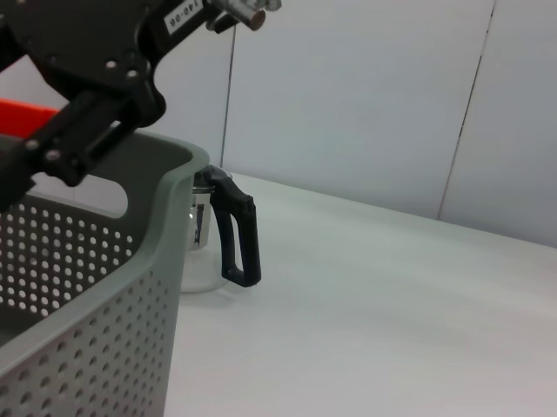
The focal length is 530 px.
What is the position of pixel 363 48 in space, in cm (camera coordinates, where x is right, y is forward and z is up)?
(13.9, 81.7, 25.2)

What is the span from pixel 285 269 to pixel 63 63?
0.423m

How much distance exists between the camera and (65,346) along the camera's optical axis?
0.214m

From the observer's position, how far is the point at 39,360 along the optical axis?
20.0cm

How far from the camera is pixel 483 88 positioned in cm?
79.0

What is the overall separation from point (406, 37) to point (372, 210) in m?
0.268

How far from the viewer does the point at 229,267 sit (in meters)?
0.531

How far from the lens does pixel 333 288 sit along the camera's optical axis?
0.592 m

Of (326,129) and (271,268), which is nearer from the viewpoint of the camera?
(271,268)

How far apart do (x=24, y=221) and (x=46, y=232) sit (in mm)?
19

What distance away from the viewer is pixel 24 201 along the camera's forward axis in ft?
1.263

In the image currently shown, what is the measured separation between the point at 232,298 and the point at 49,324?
0.351 meters

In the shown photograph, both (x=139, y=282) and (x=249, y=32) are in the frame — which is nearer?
(x=139, y=282)

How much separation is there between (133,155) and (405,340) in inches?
12.56

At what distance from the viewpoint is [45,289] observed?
405mm

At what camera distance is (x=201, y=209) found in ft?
1.705

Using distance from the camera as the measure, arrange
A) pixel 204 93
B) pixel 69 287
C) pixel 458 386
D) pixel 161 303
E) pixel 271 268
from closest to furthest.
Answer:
pixel 161 303 < pixel 69 287 < pixel 458 386 < pixel 271 268 < pixel 204 93

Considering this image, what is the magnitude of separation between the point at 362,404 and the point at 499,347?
0.186 metres

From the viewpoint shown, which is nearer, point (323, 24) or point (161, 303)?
point (161, 303)

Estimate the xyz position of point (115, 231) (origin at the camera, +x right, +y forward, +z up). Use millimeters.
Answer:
(-108, 367, -13)

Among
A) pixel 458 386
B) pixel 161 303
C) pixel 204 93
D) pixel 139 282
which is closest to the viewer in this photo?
pixel 139 282

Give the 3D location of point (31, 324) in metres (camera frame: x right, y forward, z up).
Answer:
(-0.187, 0.417, -0.088)

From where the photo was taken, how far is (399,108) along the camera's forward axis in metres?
0.833
